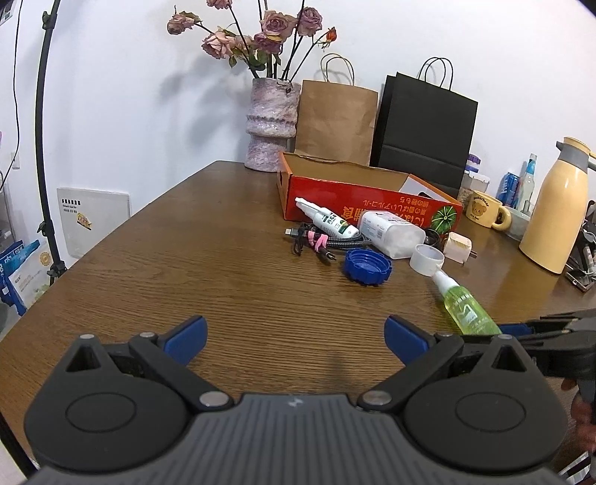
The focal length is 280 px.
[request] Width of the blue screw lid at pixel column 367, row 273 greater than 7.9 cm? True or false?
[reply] False.
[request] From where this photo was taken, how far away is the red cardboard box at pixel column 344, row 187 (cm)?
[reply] Around 40.4 cm.
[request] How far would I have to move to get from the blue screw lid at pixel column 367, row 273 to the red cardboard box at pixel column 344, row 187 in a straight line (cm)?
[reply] Straight line: 16.7 cm.
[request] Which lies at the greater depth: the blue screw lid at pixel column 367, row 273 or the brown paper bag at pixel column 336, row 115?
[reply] My answer is the brown paper bag.
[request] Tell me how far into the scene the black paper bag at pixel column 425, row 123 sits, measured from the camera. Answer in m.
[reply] Maybe 0.607 m.
